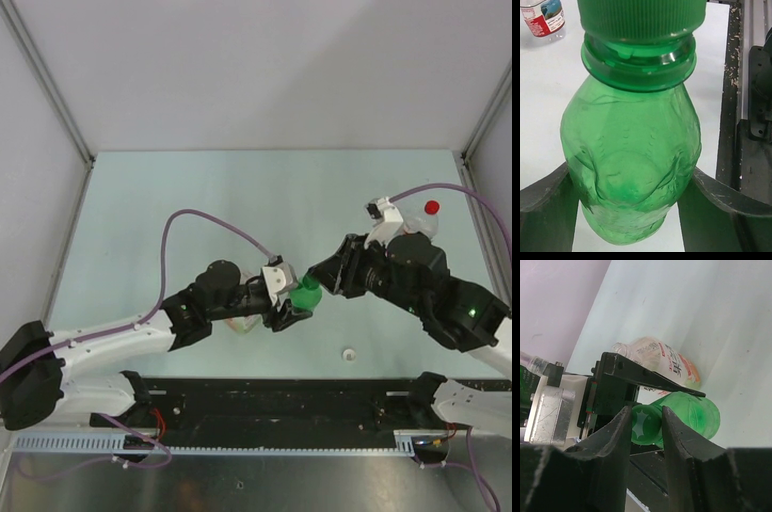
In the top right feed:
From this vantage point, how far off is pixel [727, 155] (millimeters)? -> Roughly 363 millimeters from the viewpoint.
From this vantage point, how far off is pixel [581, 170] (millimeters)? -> Roughly 93 millimeters from the viewpoint.
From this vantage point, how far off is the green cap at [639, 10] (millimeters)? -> Roughly 53 millimeters from the viewpoint.
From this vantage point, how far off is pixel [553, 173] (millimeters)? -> Roughly 110 millimeters from the viewpoint.
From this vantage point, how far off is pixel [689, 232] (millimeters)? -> Roughly 109 millimeters from the viewpoint.
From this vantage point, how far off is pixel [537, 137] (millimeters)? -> Roughly 363 millimeters from the viewpoint.
